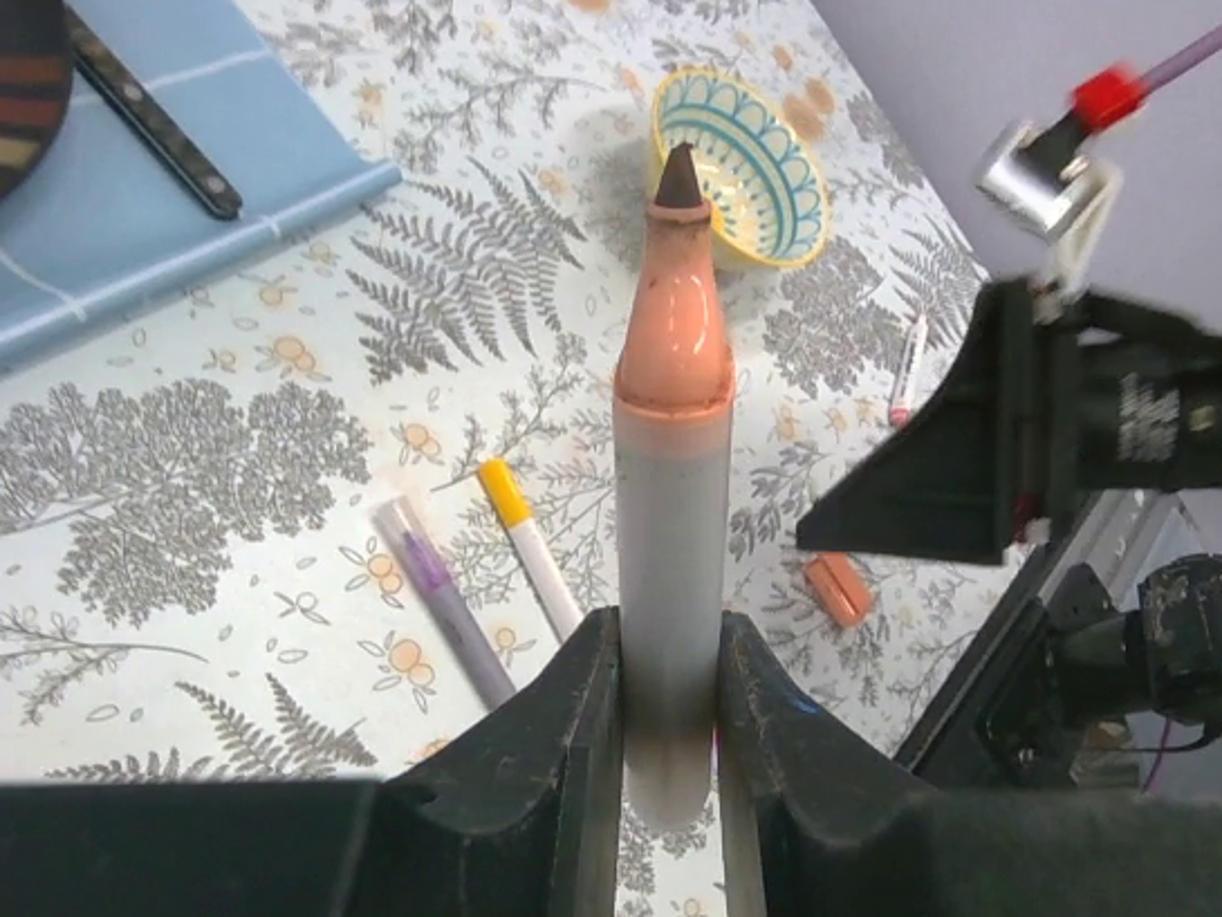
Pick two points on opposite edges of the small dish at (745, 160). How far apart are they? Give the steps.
Actual span ≈ 12.6 cm
Edges: (679, 67), (799, 267)
Apparent span = √((799 − 679)² + (267 − 67)²) = 233 px
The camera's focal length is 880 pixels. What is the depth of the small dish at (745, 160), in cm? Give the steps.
Distance from the camera = focal length × actual span / apparent span = 880 × 12.6 / 233 = 47.6 cm
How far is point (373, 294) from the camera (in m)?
0.383
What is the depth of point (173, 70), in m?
0.360
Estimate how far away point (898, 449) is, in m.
0.316
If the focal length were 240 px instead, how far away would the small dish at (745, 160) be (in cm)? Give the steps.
Distance from the camera = focal length × actual span / apparent span = 240 × 12.6 / 233 = 13.0 cm
